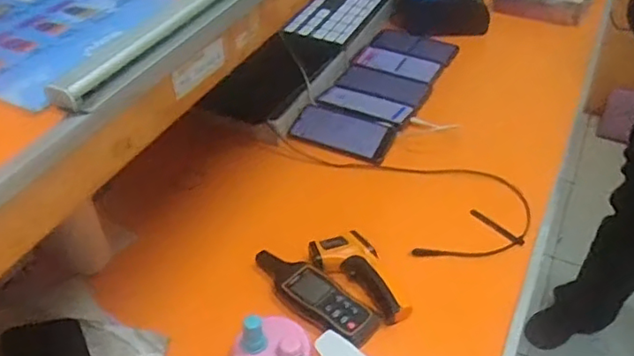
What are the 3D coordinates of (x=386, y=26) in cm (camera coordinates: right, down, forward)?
(15.0, -32.7, 128.9)

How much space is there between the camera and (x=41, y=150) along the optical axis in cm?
41.9

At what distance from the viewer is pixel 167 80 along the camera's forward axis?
1.747 feet

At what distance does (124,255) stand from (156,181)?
11.7 centimetres

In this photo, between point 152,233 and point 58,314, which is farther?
point 152,233

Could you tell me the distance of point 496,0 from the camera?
1533mm

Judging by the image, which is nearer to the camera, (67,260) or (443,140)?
(67,260)

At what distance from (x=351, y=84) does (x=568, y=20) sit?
0.602 meters

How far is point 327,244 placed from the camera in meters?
0.791

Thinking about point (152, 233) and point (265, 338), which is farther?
point (152, 233)

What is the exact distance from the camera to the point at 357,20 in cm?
123.8

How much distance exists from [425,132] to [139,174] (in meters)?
0.487

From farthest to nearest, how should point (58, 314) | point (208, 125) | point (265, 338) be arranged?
point (208, 125), point (58, 314), point (265, 338)

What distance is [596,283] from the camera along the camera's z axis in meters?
1.641

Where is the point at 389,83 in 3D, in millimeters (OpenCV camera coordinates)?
(142, -184, 1156)

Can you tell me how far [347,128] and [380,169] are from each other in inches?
4.19

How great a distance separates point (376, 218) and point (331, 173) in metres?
0.106

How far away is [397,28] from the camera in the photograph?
4.171ft

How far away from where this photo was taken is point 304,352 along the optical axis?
26.21 inches

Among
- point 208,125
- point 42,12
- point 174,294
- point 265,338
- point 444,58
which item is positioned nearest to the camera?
point 42,12

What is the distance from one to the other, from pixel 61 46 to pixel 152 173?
13.62 inches

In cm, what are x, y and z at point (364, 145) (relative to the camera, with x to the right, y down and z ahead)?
(8.0, -5.4, 100.5)

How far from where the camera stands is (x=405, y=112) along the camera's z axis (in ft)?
3.475
